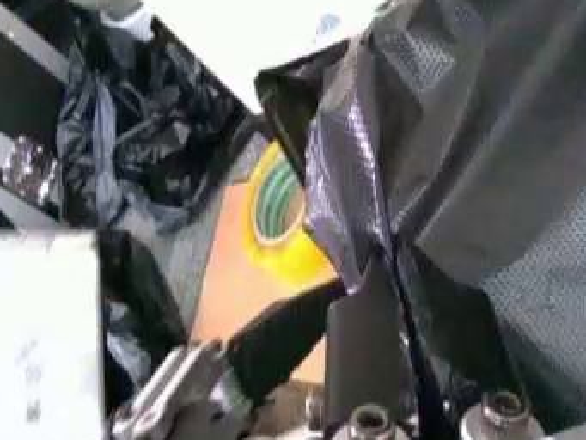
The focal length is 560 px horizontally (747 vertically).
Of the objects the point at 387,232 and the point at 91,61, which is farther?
the point at 91,61

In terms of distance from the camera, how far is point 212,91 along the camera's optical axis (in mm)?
832

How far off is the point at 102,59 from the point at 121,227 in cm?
23.0

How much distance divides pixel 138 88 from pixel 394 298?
924 millimetres

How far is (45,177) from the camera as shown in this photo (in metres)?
1.005

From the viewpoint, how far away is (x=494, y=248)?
13.4 centimetres

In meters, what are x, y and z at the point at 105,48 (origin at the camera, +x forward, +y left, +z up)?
(1.032, 0.329, 0.224)

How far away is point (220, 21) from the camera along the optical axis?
24.55 inches

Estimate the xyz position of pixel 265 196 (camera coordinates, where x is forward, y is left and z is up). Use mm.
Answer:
(609, 29, 18)

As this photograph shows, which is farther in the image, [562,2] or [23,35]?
[23,35]

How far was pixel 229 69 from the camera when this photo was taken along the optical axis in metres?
0.692

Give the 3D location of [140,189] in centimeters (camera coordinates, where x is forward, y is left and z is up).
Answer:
(90.8, 24.0, 3.4)

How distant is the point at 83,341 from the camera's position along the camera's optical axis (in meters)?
0.134

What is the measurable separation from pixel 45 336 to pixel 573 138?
13.5 centimetres

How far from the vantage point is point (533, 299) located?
130mm

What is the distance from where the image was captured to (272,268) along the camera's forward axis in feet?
1.913

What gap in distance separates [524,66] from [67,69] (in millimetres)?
1006

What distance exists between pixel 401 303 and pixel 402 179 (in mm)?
29

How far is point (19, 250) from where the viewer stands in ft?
0.432

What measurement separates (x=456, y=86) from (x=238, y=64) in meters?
0.552
